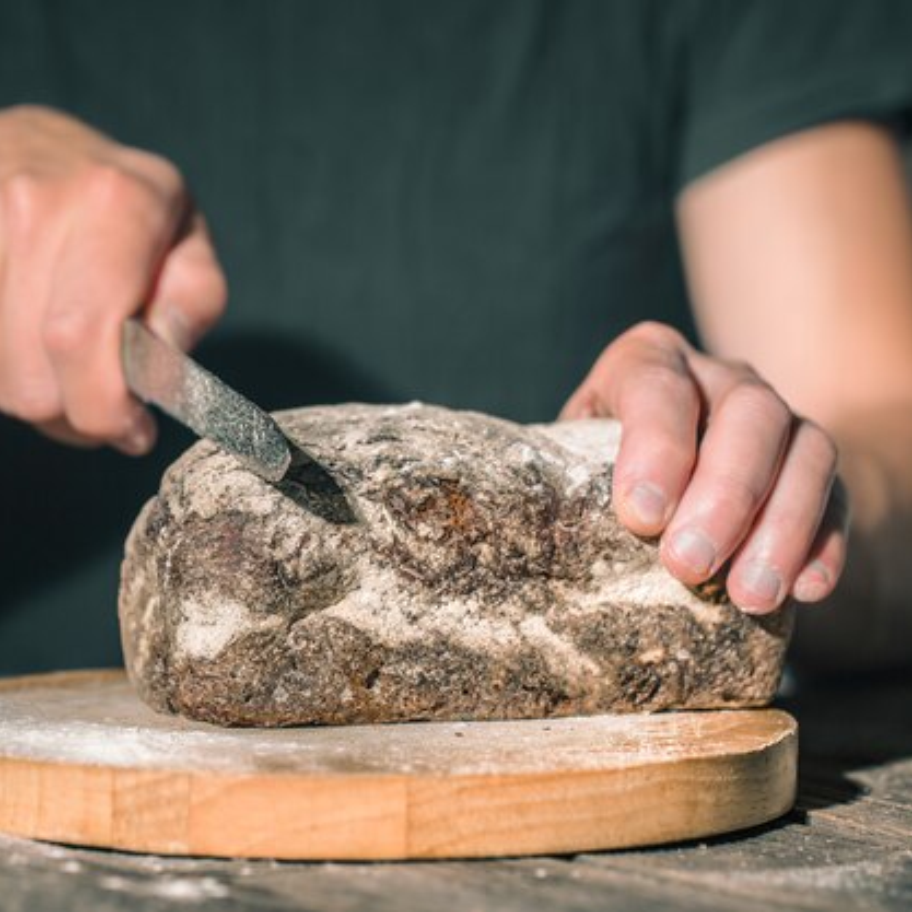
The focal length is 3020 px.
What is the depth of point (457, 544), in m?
0.815
